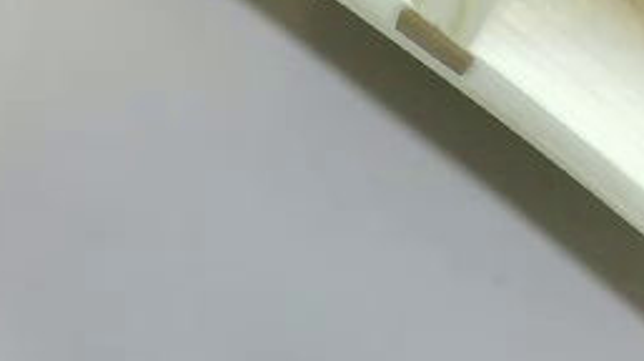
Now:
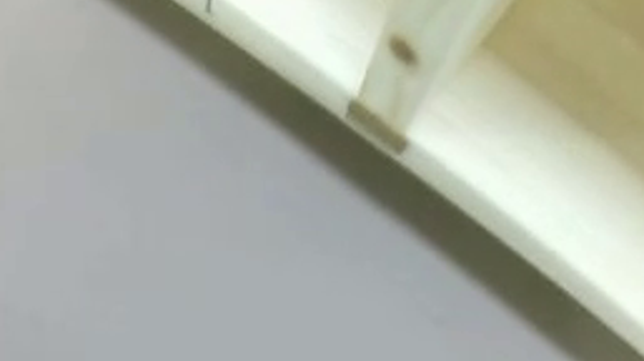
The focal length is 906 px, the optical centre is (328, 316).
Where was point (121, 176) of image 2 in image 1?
[126, 109]
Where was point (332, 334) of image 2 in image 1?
[373, 294]
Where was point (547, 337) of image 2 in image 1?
[622, 299]
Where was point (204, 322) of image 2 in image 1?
[222, 279]
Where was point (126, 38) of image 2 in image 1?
out of view
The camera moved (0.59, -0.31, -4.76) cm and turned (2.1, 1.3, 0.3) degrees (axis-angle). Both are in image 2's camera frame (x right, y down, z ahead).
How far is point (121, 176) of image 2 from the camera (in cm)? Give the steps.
Same point in image 1: (126, 109)
Lens distortion: too large to triangulate
Estimated depth ≈ 31.0 cm
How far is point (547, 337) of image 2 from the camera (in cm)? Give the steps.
Same point in image 1: (622, 299)
Lens distortion: too large to triangulate
Estimated depth ≈ 31.8 cm
